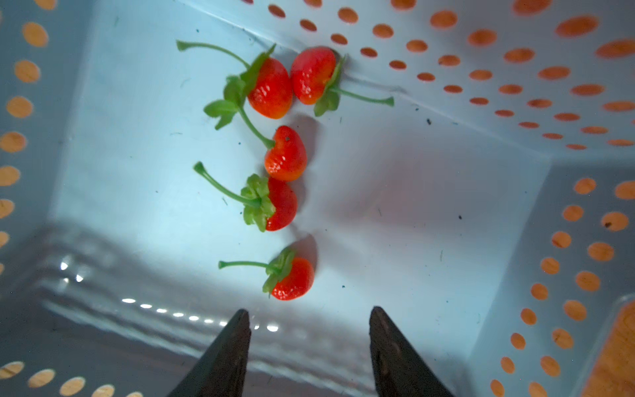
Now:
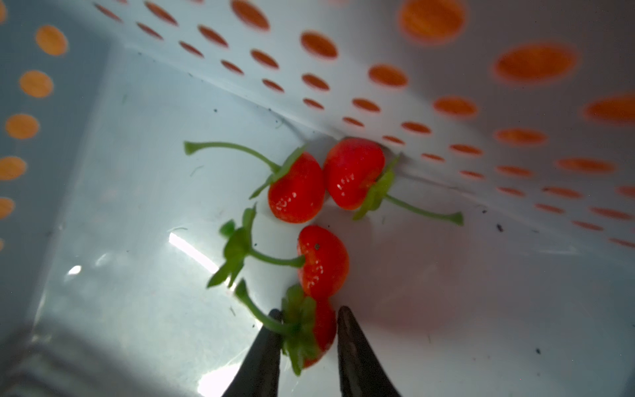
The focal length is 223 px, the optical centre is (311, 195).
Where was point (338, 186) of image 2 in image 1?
[303, 85]
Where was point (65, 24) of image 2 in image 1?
out of view
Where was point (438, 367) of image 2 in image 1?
[388, 234]
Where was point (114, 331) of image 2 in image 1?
[126, 226]
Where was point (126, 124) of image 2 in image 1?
[120, 45]
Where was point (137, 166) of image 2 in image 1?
[133, 82]
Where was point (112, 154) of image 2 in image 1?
[110, 72]
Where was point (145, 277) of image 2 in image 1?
[149, 178]
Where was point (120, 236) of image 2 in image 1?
[124, 144]
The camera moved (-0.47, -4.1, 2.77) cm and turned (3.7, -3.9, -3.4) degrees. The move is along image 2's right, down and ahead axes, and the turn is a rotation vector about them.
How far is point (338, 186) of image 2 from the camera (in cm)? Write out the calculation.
In image 1: (303, 85)
Lens distortion: small, but non-square pixels can throw off triangulation
Depth: about 8.7 cm
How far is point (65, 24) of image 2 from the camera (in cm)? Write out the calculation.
In image 1: out of view, so can't triangulate
Depth: about 7.9 cm
